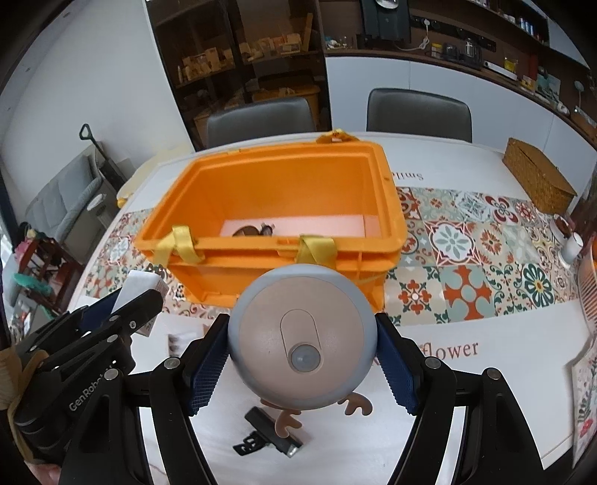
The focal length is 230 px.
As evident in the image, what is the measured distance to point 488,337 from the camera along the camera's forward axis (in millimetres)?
231

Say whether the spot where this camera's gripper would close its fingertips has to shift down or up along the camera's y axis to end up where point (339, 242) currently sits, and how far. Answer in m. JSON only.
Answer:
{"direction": "up", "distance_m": 0.048}

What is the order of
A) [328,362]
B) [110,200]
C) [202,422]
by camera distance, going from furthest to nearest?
[110,200], [202,422], [328,362]

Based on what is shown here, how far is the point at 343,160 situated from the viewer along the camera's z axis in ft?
0.973

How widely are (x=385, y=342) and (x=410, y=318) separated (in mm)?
217

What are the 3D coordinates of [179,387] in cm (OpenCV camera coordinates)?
(-4.4, 4.7, 6.4)

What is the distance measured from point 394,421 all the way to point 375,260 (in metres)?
0.191

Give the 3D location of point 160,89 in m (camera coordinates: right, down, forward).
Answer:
(-1.011, -1.195, 1.070)

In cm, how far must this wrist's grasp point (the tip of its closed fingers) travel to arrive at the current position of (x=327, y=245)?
6.4

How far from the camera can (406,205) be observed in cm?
40.1

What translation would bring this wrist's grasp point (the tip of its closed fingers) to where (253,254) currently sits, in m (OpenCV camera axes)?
(-0.047, -0.039, 0.086)

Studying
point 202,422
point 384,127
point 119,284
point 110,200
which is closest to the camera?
point 202,422

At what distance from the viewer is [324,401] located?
0.283 ft

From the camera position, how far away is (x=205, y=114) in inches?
44.17

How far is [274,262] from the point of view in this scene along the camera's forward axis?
0.212 metres

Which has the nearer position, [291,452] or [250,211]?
[291,452]

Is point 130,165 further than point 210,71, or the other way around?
point 130,165

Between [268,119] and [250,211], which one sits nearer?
[250,211]

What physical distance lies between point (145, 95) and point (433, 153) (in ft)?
6.110

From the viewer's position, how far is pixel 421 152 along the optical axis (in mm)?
523

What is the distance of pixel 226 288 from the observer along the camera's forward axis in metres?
0.298

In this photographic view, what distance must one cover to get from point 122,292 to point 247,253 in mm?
122

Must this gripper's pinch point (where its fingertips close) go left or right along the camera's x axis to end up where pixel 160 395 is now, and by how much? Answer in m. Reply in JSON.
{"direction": "left", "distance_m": 0.047}

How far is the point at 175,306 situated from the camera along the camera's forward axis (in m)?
0.336

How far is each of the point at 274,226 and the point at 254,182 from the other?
0.277ft

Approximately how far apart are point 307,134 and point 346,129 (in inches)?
19.51

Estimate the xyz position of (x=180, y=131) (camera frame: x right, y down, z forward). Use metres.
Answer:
(-0.924, -0.956, 1.376)
